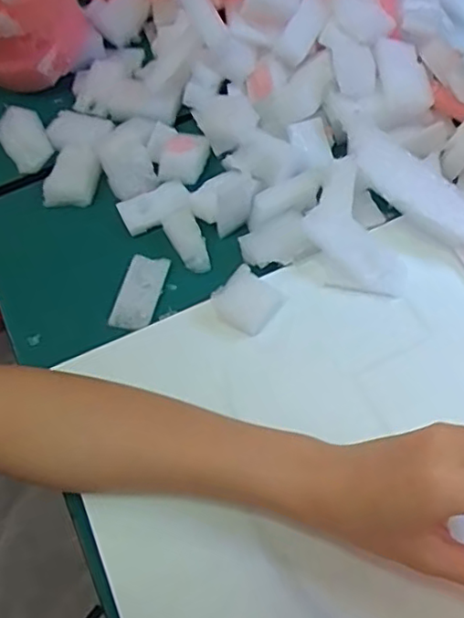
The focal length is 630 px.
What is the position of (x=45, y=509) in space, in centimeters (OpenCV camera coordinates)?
(-32.2, 34.6, 110.1)

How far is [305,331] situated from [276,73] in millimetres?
220

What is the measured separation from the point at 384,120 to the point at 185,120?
0.556ft

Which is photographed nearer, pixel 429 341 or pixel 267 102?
pixel 429 341

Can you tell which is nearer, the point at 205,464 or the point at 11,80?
the point at 205,464

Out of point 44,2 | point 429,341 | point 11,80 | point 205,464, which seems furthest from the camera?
point 11,80

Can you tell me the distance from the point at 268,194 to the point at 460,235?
0.433ft

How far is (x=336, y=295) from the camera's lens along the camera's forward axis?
41.4 cm

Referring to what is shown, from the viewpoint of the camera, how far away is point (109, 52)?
56.6cm

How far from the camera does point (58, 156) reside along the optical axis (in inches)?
18.93

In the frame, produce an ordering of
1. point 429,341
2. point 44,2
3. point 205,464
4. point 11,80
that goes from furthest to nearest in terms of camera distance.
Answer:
1. point 11,80
2. point 44,2
3. point 429,341
4. point 205,464

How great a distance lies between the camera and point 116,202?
1.544 feet

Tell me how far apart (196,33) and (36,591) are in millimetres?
931

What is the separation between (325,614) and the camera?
32.0cm

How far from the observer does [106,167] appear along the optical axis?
1.540 ft

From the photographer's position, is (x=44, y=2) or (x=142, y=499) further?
(x=44, y=2)

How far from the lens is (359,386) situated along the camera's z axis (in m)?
0.40

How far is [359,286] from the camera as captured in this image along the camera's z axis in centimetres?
41.2

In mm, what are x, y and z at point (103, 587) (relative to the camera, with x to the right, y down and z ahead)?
(-68, 147, 338)

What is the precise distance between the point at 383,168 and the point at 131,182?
186mm

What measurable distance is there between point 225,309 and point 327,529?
0.511ft

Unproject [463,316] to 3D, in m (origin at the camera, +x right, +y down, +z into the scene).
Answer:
(0.148, 0.004, 0.400)

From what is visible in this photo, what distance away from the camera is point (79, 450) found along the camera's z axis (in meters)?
0.33
